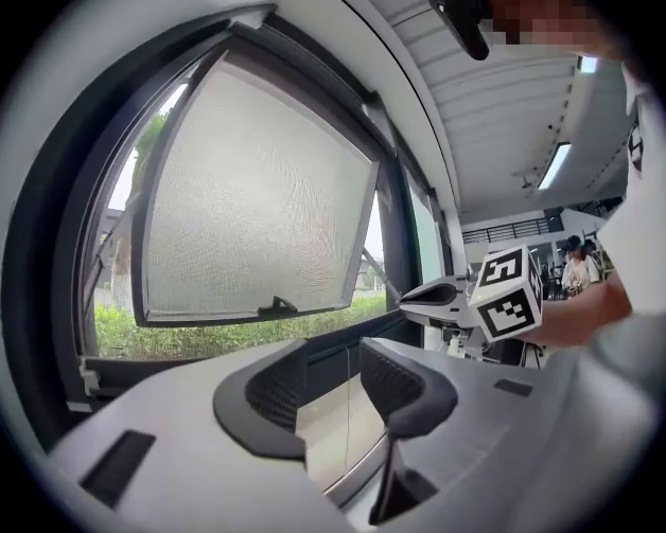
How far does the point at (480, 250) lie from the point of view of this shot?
2266 millimeters
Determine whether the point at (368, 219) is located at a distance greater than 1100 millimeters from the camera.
no
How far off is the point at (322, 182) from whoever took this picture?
574 millimeters
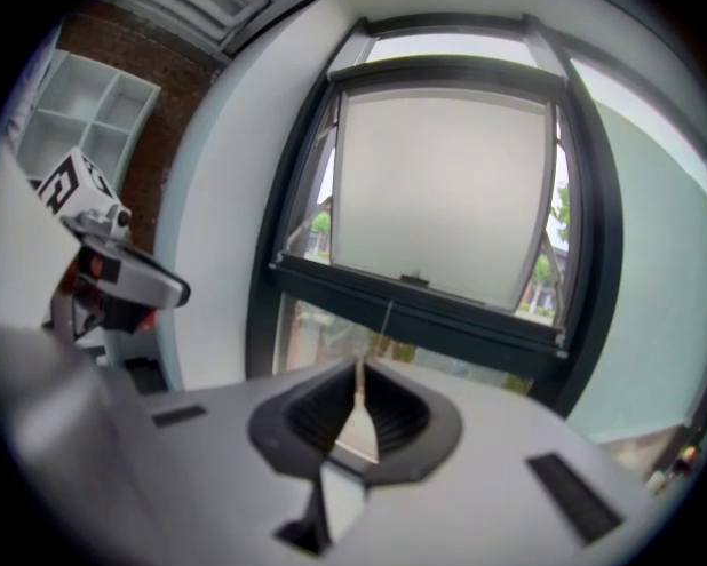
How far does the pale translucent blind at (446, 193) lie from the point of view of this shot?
509 millimeters
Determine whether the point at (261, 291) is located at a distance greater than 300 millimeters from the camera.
yes
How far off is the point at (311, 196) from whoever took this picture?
633 millimeters
